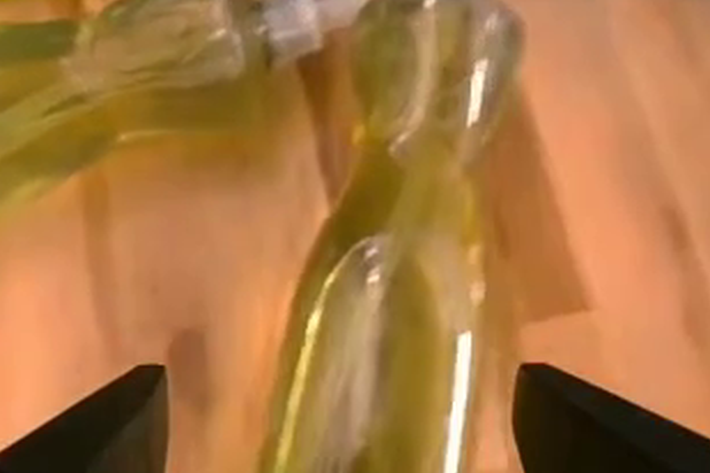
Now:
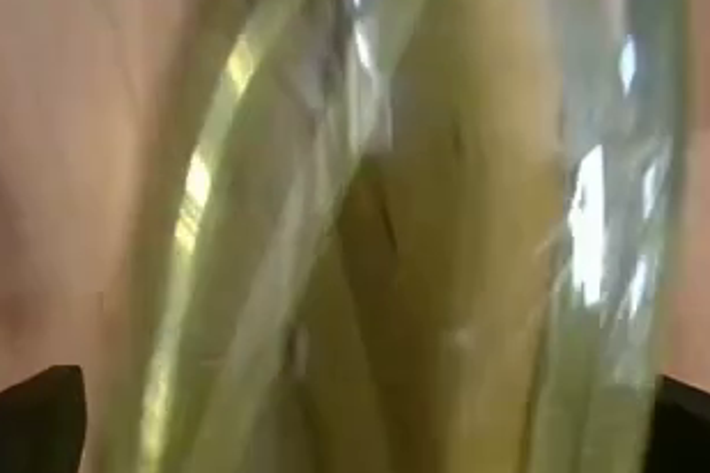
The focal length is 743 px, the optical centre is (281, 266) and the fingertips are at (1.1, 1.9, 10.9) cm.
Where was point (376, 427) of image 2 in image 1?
[391, 465]
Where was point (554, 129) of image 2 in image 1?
[449, 318]
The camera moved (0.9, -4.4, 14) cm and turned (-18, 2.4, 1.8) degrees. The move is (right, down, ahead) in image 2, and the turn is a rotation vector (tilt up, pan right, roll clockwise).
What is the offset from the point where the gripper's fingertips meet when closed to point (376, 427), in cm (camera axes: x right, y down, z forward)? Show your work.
Match in image 1: (391, 465)
Lens distortion: small
With the camera's turn undone = (391, 465) rotated by (18, -2.4, -1.8) degrees = (358, 224)
Disparity in y = 224 - 427 = -203 px
Pixels from centre = 224 - 266 = -42 px
Depth = (focal length * move down - pixels from centre * move ahead) / disparity = (743 * (-4.4) - (-42) * 14) / (-203) = (-3269.2 - (-588)) / (-203) = -2681.2 / (-203) = 13.2 cm
Right of the camera = (x - centre x) * depth / focal length = (376 - 281) * 13.2 / 743 = 1.7 cm
Down from the camera = (y - centre y) * depth / focal length = (427 - 266) * 13.2 / 743 = 2.9 cm
Offset = (right, down, depth) - fingertips = (1.7, 2.9, 13.2) - (1.1, 1.9, 10.9) = (0.6, 1.0, 2.3) cm
Would the fingertips close on that exact spot? no
